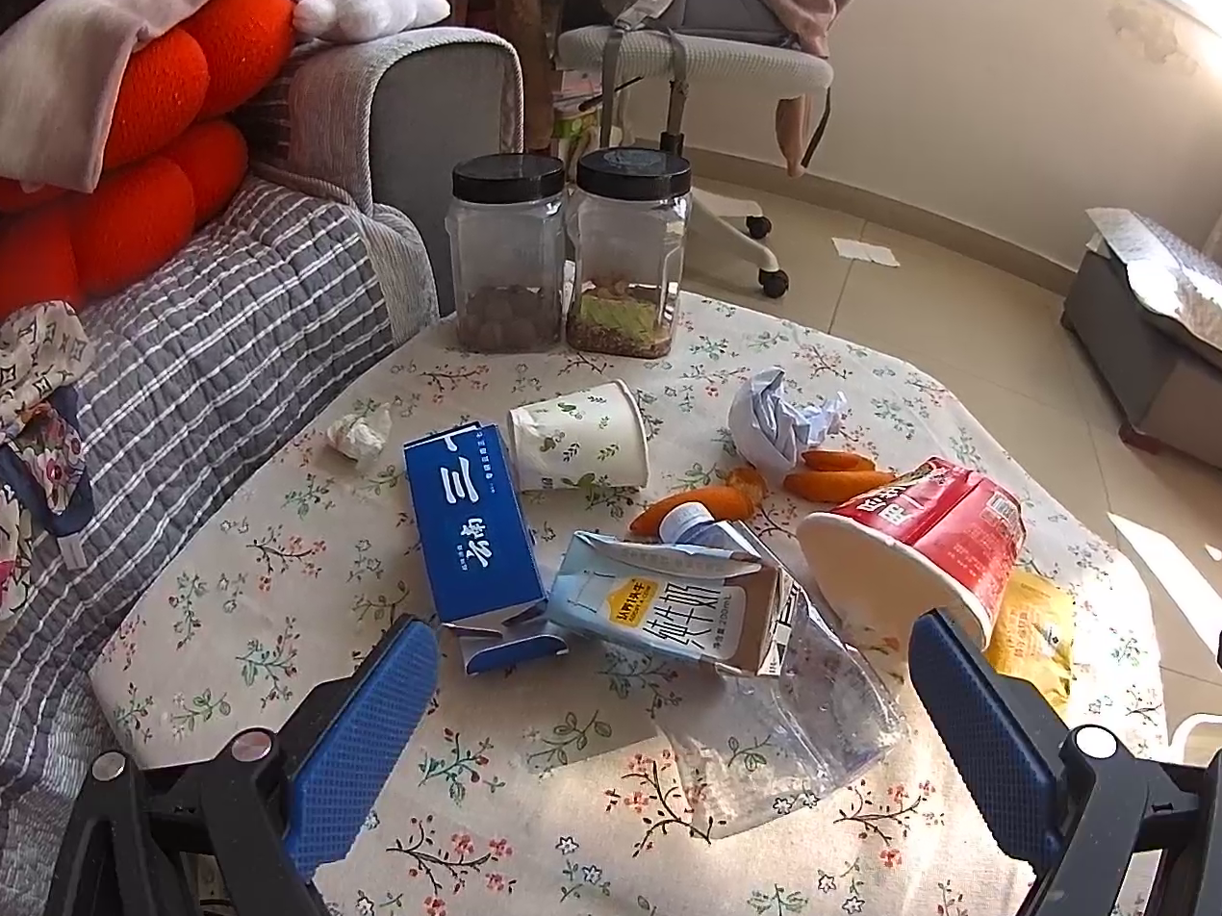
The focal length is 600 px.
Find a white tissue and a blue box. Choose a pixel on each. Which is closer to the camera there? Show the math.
White tissue: pixel (773, 430), depth ~ 37.0 cm
Blue box: pixel (479, 560), depth ~ 28.5 cm
Compare the depths: 28.5 < 37.0
Answer: blue box
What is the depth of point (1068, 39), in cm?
106.2
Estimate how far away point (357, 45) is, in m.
0.367
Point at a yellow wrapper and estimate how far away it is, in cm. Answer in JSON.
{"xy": [1034, 629], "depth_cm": 30.9}
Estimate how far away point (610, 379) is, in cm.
47.4
